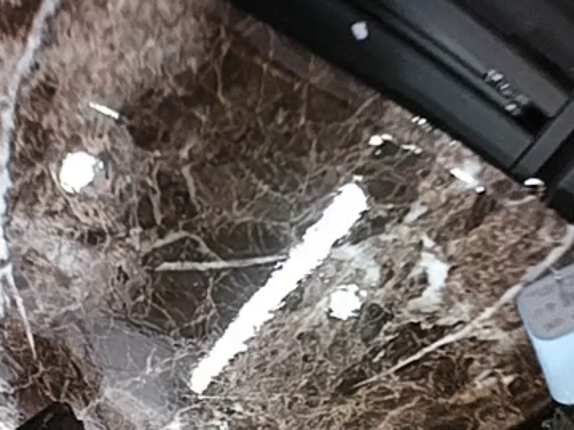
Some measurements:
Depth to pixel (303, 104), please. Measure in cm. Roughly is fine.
Roughly 14 cm from the viewpoint.
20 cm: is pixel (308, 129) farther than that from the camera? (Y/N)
N
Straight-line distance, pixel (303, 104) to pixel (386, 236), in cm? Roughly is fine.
~5 cm
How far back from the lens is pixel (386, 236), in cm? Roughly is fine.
Its depth is about 16 cm.
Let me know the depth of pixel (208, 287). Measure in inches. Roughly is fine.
7 in, roughly.
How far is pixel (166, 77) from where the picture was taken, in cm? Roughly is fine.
13 cm.
